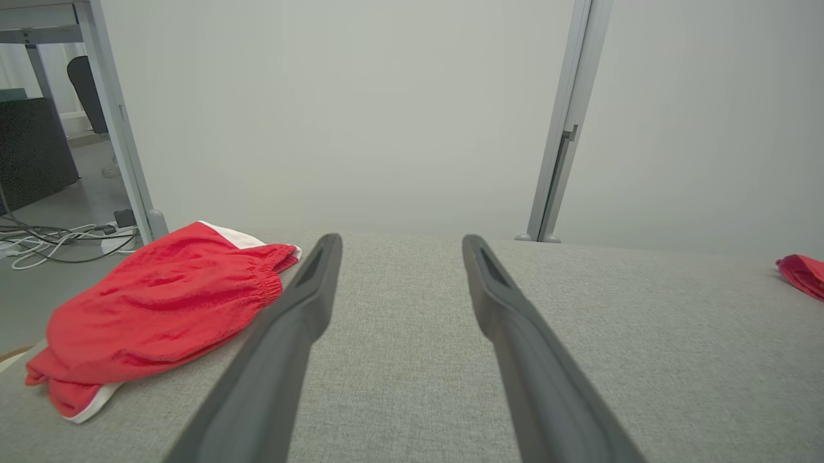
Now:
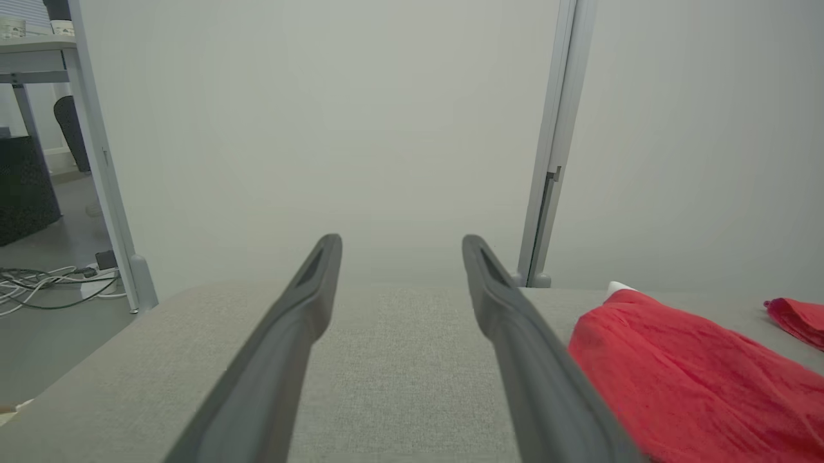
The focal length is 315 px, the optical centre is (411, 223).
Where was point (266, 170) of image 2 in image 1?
[279, 124]
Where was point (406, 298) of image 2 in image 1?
[416, 244]
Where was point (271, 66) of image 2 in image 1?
[283, 14]
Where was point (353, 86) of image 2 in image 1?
[366, 36]
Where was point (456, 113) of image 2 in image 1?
[472, 66]
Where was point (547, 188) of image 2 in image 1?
[562, 147]
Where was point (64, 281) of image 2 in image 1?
[85, 238]
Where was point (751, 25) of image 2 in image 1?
out of view
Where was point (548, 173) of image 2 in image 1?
[564, 133]
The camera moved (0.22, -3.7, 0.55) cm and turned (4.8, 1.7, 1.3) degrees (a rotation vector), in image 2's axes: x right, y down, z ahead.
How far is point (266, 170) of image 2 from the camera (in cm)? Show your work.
Same point in image 1: (279, 124)
Lens distortion: small
Corrected for the turn = (279, 124) rotated by (-4.8, -1.7, -1.3) degrees = (269, 154)
Parallax in y = 154 - 170 = -16 px
Pixels from centre = 154 - 223 = -69 px
Depth = (focal length · move down - pixels from centre · move ahead) / parallax = (315 · (-3.7) - (-69) · 0.55) / (-16) = (-1165.5 - (-37.95)) / (-16) = -1127.55 / (-16) = 70.5 cm
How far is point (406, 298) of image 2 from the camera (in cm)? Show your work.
Same point in image 1: (416, 244)
Lens distortion: small
Corrected for the turn = (416, 244) rotated by (-4.8, -1.7, -1.3) degrees = (407, 271)
Parallax in y = 271 - 298 = -27 px
Pixels from centre = 271 - 223 = 48 px
Depth = (focal length · move down - pixels from centre · move ahead) / parallax = (315 · (-3.7) - 48 · 0.55) / (-27) = (-1165.5 - 26.4) / (-27) = -1191.9 / (-27) = 44.1 cm
